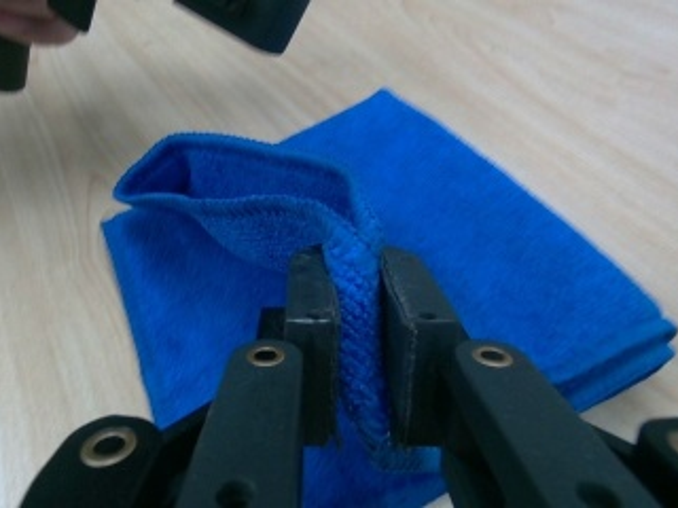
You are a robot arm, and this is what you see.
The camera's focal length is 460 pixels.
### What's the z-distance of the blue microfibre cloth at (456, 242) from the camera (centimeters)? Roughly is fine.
16 centimeters

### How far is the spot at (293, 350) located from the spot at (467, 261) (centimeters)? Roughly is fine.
10 centimeters

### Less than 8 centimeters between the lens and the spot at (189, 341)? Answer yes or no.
no

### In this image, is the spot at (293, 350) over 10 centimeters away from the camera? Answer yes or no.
no

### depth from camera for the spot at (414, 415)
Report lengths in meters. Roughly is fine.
0.07 meters

